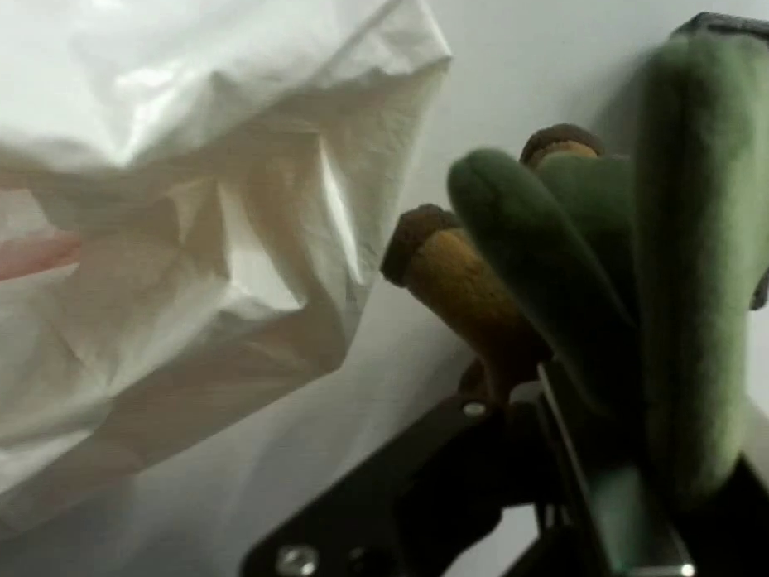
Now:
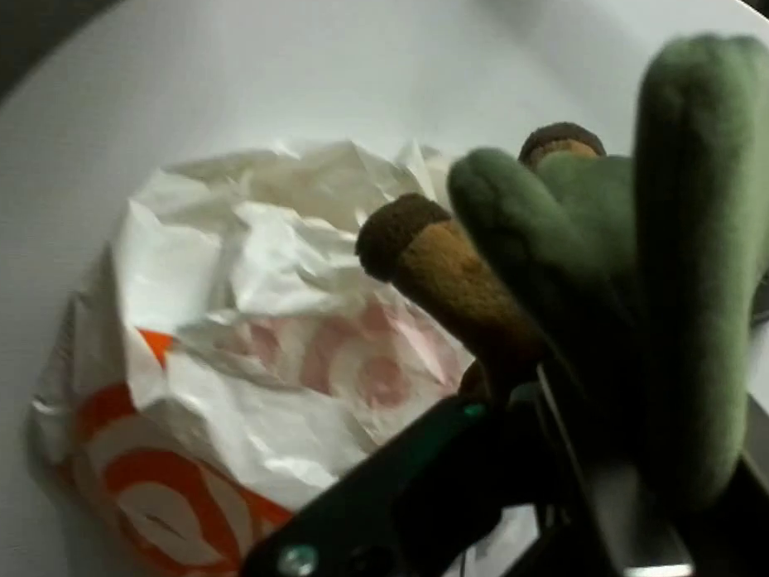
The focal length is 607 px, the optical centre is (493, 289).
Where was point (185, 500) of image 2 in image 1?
out of view
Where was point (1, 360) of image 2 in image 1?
out of view
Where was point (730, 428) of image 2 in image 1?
on the gripper
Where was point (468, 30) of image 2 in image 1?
out of view
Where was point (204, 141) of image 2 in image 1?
out of view
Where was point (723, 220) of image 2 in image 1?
on the gripper
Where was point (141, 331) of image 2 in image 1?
out of view
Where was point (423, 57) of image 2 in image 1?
out of view
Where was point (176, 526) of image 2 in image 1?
out of view
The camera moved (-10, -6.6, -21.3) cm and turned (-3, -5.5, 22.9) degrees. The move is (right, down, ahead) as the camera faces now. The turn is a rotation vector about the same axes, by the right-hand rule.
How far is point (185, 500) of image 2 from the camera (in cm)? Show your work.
In image 1: out of view, so can't triangulate
Estimated depth ≈ 40.0 cm
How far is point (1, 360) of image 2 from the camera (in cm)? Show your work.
In image 1: out of view, so can't triangulate
Estimated depth ≈ 46.1 cm
